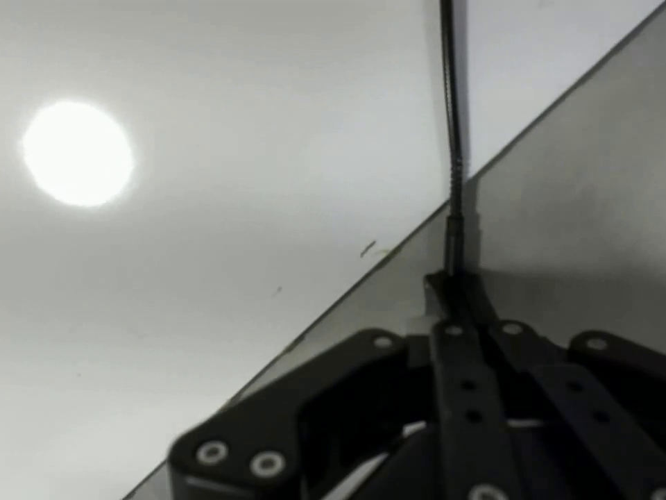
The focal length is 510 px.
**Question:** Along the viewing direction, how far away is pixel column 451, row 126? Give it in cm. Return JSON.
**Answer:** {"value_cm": 15.6}

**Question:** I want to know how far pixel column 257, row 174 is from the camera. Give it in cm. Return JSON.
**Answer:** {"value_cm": 17.7}

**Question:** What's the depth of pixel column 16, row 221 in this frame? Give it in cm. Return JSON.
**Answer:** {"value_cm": 19.8}

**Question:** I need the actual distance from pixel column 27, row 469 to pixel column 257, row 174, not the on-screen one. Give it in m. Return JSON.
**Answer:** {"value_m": 0.168}

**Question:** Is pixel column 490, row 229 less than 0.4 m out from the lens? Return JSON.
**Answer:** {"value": true}

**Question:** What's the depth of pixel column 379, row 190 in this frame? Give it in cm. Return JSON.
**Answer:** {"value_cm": 17.0}

